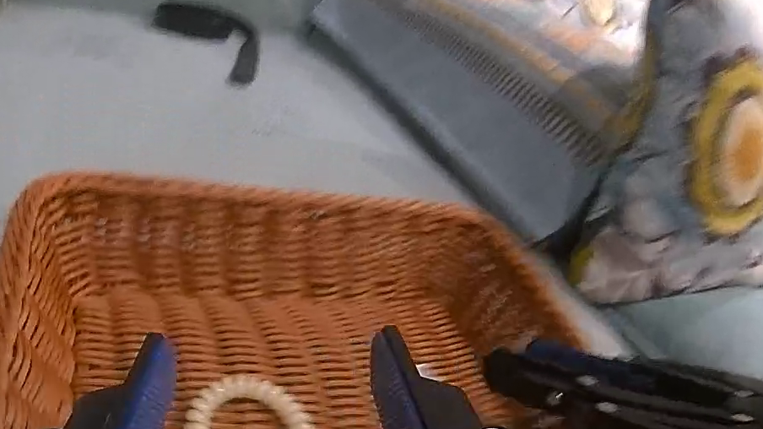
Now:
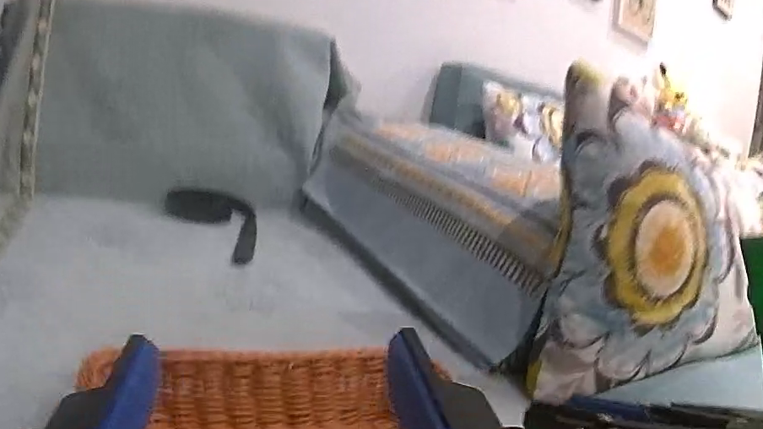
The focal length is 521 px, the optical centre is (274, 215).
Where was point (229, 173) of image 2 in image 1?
out of view
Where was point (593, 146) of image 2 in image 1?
[689, 12]
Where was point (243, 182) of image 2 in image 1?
[246, 1]
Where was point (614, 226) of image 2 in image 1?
[704, 108]
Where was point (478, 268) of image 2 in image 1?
[523, 124]
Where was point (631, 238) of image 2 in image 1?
[718, 128]
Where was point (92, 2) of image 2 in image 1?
out of view
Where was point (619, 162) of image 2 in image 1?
[717, 38]
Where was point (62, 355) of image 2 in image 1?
[8, 185]
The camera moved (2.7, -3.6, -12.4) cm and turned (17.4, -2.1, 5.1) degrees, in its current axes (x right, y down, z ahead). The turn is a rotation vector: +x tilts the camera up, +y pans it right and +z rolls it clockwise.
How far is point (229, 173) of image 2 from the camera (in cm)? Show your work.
Match in image 1: out of view, so can't triangulate
Estimated depth ≈ 116.0 cm
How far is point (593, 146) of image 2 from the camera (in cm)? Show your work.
Match in image 1: (689, 12)
Lens distortion: too large to triangulate
Estimated depth ≈ 47.6 cm
